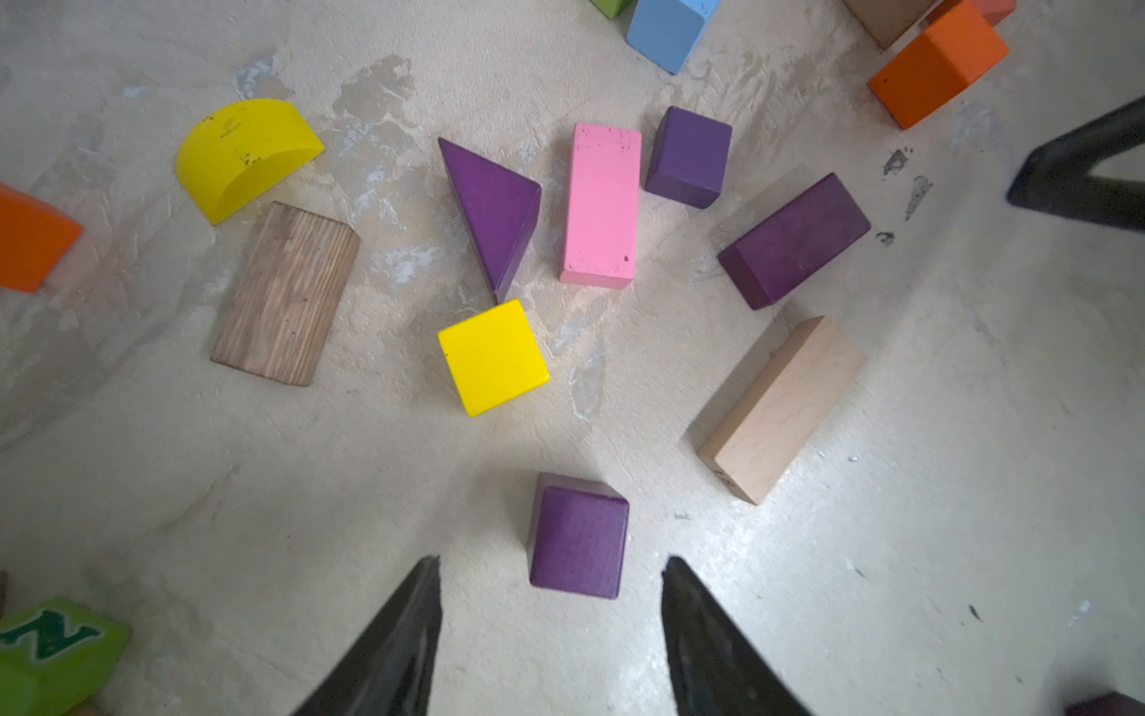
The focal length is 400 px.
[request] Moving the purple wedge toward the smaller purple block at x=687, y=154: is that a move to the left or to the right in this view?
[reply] right
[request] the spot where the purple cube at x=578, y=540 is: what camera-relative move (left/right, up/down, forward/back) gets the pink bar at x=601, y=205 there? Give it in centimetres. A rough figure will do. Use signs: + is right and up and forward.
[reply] (-1, -11, -3)
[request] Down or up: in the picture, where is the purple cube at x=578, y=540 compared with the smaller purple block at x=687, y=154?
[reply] down
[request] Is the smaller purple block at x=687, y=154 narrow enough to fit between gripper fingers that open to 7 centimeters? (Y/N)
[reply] Y.
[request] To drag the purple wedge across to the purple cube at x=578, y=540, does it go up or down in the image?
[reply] down
